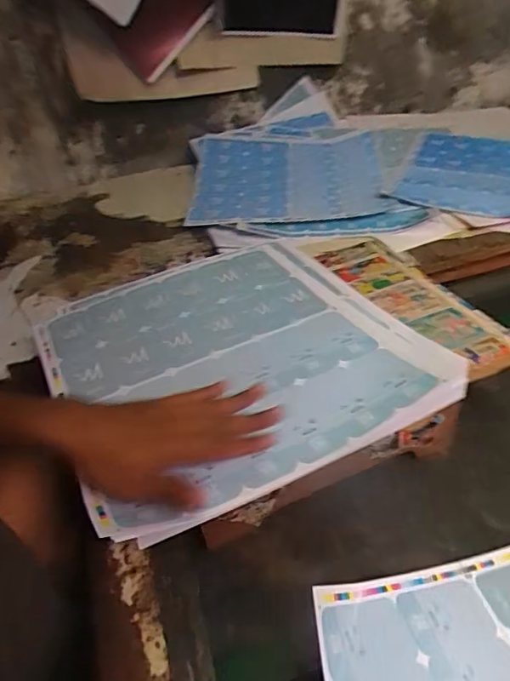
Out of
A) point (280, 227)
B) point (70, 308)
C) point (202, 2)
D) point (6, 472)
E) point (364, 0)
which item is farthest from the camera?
point (364, 0)

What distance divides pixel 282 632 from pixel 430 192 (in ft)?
2.713

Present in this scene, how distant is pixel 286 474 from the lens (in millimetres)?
460

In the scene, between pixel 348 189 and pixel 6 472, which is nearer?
pixel 6 472

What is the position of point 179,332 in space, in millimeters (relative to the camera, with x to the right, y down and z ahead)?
(-94, -10, 655)

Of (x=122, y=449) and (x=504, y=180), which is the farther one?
(x=504, y=180)

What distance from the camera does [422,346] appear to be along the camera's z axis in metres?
0.575

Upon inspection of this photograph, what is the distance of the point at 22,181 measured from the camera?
3.992 feet

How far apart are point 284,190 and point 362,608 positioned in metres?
0.821

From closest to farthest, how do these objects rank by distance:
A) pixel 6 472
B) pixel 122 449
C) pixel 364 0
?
pixel 122 449
pixel 6 472
pixel 364 0

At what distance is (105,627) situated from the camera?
0.527 metres

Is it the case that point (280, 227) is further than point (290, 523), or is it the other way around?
point (280, 227)

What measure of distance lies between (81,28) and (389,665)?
1255mm

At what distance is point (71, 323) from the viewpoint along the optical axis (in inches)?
27.47

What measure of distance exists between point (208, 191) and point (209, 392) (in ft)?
2.398

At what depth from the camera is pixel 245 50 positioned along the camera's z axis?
1185 millimetres

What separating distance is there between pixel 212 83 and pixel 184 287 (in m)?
0.695

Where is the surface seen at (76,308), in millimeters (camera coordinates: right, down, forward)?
(-253, -45, 737)

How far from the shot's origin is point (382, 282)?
770mm

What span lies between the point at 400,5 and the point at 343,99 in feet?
0.747

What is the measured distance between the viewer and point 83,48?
113.4 centimetres

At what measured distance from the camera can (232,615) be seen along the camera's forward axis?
0.533 meters

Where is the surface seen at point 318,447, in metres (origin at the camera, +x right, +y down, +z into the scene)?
(0.059, 0.099, 0.484)
